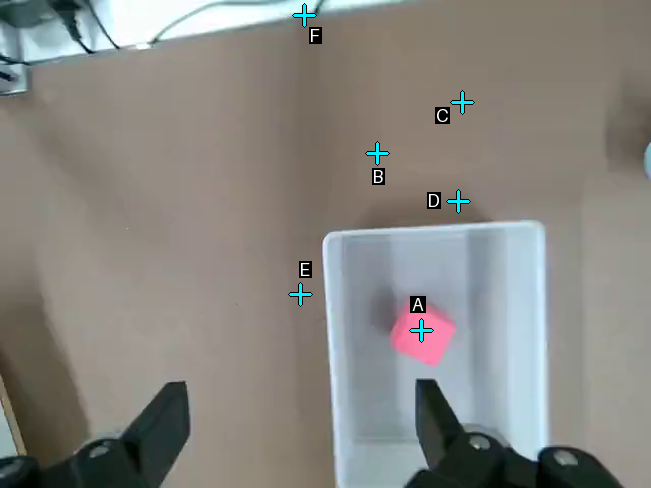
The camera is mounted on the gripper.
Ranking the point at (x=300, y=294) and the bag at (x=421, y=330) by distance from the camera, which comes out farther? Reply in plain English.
Probably the point at (x=300, y=294).
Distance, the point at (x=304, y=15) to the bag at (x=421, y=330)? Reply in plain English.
I get 44.7 cm.
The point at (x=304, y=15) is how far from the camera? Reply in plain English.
Its depth is about 53.5 cm.
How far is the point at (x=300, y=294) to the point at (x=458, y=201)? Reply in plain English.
That's roughly 25.2 cm.
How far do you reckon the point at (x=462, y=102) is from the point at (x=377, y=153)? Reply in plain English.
Around 12.8 cm, point to point.
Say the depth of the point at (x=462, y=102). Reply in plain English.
I'd estimate 51.7 cm.
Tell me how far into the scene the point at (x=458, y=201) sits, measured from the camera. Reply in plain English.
Approximately 52.6 cm.
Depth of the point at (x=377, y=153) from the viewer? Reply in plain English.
About 53.5 cm from the camera.
